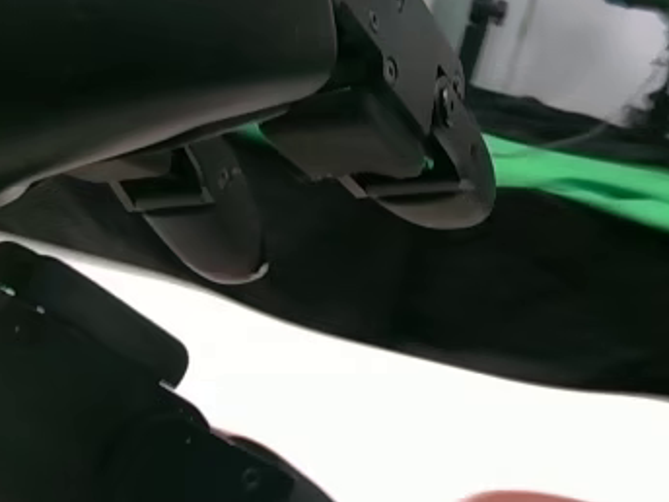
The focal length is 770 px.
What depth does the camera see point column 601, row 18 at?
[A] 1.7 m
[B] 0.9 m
A
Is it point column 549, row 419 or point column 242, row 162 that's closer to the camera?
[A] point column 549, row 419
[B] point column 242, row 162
A
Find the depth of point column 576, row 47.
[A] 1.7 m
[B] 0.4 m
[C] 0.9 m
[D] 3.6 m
A
